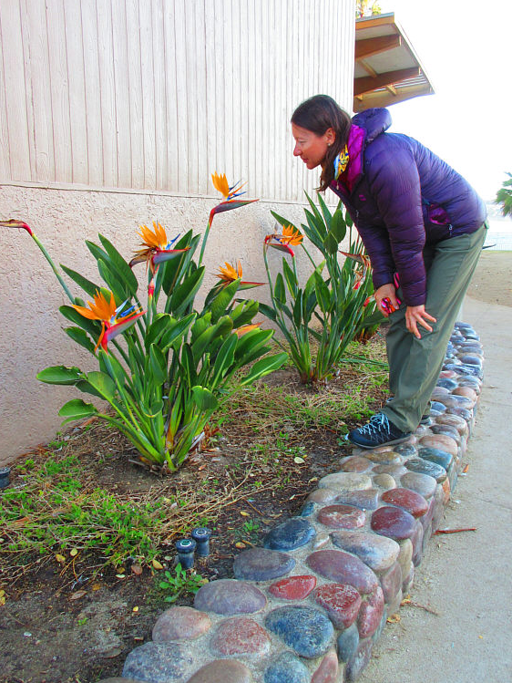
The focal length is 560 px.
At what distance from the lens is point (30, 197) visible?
216cm

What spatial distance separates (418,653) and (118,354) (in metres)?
1.76

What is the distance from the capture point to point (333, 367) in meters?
3.28

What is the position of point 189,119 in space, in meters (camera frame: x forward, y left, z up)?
(2.95, 0.35, 1.19)

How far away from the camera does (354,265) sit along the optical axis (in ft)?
11.9

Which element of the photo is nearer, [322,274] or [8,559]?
[8,559]

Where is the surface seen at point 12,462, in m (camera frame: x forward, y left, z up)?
(2.25, 0.97, -0.48)

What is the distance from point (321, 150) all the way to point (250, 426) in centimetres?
125

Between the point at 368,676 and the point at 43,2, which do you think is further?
the point at 43,2

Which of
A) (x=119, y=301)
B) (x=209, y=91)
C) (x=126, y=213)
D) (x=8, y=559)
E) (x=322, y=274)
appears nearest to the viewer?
(x=8, y=559)

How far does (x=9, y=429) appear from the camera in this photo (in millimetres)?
2231

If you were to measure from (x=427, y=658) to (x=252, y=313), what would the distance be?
4.12 feet

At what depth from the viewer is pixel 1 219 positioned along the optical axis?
2.07m

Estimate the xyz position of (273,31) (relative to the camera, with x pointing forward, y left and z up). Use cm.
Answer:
(360, -12, 205)

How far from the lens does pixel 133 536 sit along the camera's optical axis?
165cm

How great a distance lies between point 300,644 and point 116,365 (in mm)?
1023

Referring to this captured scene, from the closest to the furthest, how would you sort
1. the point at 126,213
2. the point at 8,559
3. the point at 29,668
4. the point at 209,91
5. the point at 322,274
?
the point at 29,668, the point at 8,559, the point at 126,213, the point at 209,91, the point at 322,274

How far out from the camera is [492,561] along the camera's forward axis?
5.95 ft

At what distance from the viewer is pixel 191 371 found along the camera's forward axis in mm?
2031

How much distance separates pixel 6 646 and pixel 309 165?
1.72 m

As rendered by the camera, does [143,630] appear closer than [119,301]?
Yes

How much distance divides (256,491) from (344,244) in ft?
9.68

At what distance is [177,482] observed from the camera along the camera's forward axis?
2013 millimetres
